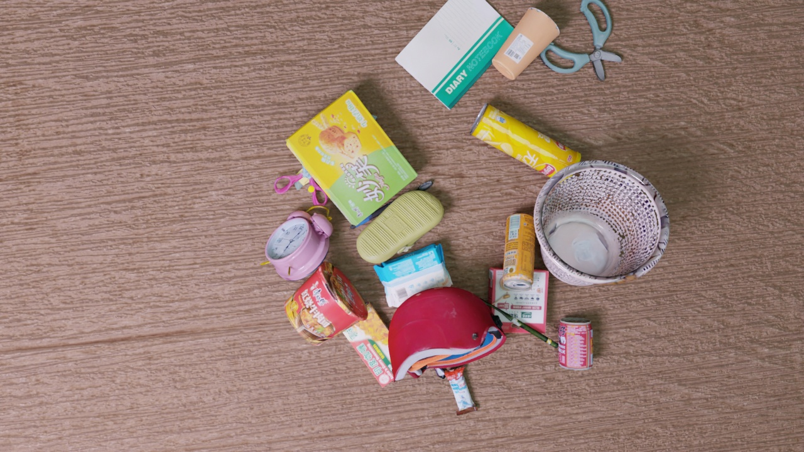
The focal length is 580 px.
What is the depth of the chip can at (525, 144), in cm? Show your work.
Edges: (481, 109), (579, 162)
Real span parallel to the image plane ≈ 22.0 cm
Span in the image = √((579 − 481)² + (162 − 109)²) = 111 px
Distance from the camera = focal length × real span / span in the image = 580 × 22.0 / 111 = 115.0 cm
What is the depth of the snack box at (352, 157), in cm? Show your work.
Edges: (314, 115), (384, 204)
Real span parallel to the image plane ≈ 21.4 cm
Span in the image = √((384 − 314)² + (204 − 115)²) = 113 px
Distance from the camera = focal length × real span / span in the image = 580 × 21.4 / 113 = 109.8 cm
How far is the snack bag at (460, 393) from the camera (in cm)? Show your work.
Edges: (454, 368), (467, 412)
Real span parallel to the image plane ≈ 9.4 cm
Span in the image = √((467 − 454)² + (412 − 368)²) = 46 px
Distance from the camera = focal length × real span / span in the image = 580 × 9.4 / 46 = 118.5 cm
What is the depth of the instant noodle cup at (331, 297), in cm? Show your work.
Edges: (292, 325), (351, 282)
Real span parallel to the image plane ≈ 13.9 cm
Span in the image = √((351 − 292)² + (325 − 282)²) = 73 px
Distance from the camera = focal length × real span / span in the image = 580 × 13.9 / 73 = 110.4 cm
